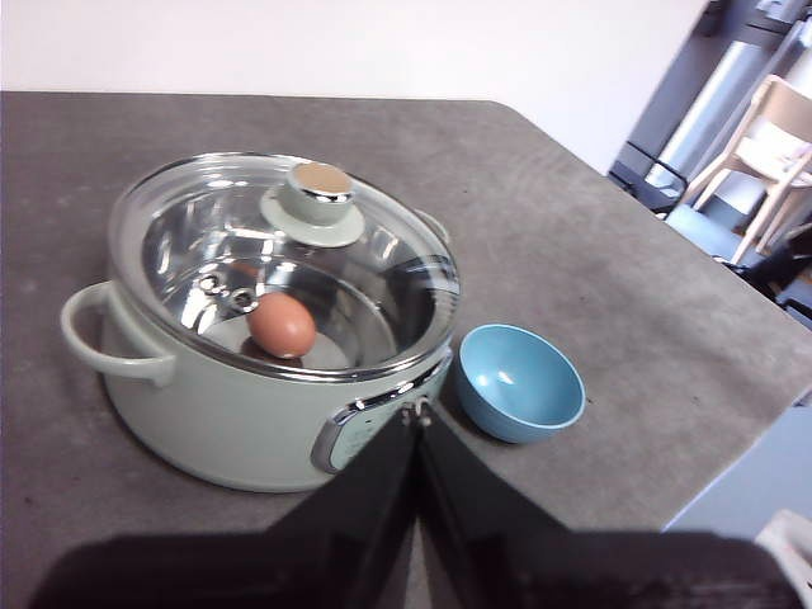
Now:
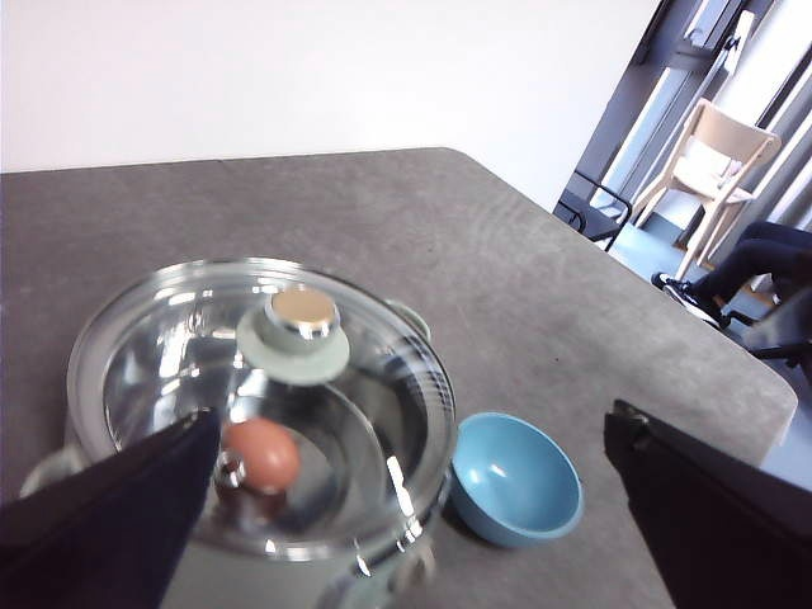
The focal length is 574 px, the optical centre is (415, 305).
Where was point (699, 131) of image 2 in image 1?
[768, 110]
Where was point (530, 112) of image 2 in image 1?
[583, 71]
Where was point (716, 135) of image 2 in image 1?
[786, 114]
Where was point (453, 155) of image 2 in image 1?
[500, 109]
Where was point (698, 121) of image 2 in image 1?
[767, 99]
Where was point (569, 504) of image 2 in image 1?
[571, 406]
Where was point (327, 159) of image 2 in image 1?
[373, 103]
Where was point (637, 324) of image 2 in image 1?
[670, 275]
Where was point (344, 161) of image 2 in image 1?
[389, 107]
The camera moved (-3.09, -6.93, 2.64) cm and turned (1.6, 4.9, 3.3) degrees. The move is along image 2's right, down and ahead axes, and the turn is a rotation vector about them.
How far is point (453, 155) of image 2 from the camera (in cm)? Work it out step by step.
Match in image 1: (500, 109)
Lens distortion: small
Corrected for the turn = (500, 109) rotated by (-1.6, -4.9, -3.3) degrees = (439, 125)
Shift in y = 125 - 155 = -30 px
Pixels from centre = 125 - 305 = -180 px
Depth = (focal length * move down - pixels from centre * move ahead) / shift = (574 * (-6.93) - (-180) * 2.64) / (-30) = (-3977.82 - (-475.2)) / (-30) = -3502.62 / (-30) = 116.8 cm
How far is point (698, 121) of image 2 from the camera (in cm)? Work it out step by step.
Match in image 1: (767, 99)
Lens distortion: small
Corrected for the turn = (767, 99) rotated by (-1.6, -4.9, -3.3) degrees = (689, 108)
Shift in y = 108 - 121 = -13 px
Pixels from centre = 108 - 305 = -197 px
Depth = (focal length * move down - pixels from centre * move ahead) / shift = (574 * (-6.93) - (-197) * 2.64) / (-13) = (-3977.82 - (-520.08)) / (-13) = -3457.74 / (-13) = 266.0 cm
